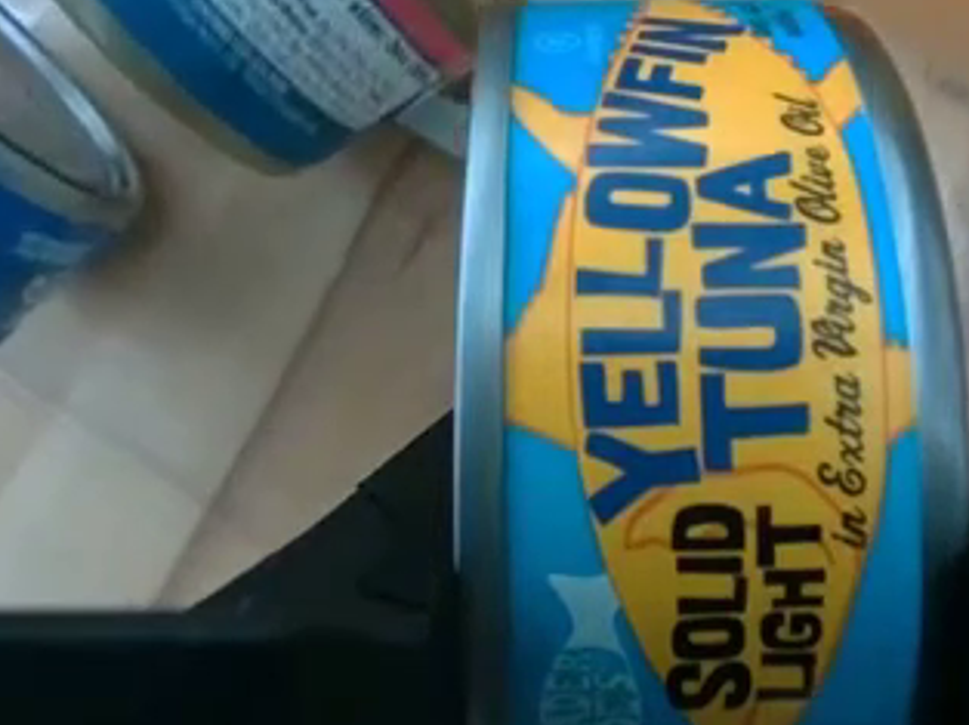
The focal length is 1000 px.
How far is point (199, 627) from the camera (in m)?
0.035
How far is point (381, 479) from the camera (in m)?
0.076
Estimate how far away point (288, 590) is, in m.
0.059
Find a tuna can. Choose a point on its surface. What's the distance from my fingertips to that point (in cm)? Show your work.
Where the fingertips would meet: at (678, 399), depth ≈ 11.0 cm
Tuna can: at (711, 498), depth ≈ 6.4 cm
Forward = object depth - fingertip depth = 6.4 - 11.0 = -4.6 cm
Right of the fingertips ≈ -0.2 cm
Down from the fingertips ≈ -0.2 cm
Distance = sqrt(forward^2 + right^2 + down^2) = sqrt((-4.6)^2 + (-0.2)^2 + (-0.2)^2) = 4.6 cm
